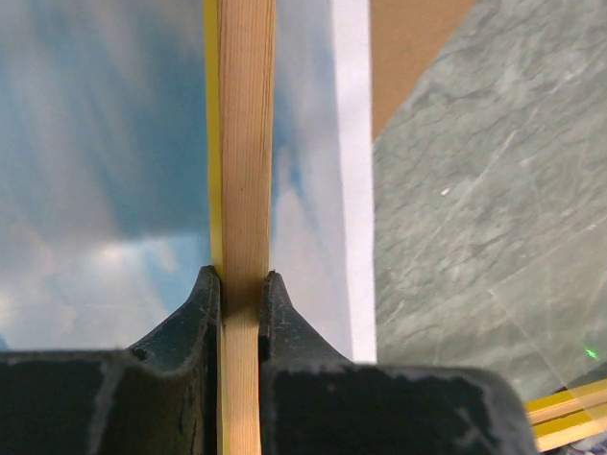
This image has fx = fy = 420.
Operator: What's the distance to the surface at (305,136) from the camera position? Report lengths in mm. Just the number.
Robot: 166
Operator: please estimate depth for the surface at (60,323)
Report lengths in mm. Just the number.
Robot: 157
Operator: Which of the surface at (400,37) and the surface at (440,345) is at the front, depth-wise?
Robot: surface at (400,37)
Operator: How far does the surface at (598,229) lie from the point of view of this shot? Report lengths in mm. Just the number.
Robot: 289
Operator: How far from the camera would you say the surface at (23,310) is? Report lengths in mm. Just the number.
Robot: 149
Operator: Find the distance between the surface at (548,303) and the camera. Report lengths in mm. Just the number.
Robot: 306
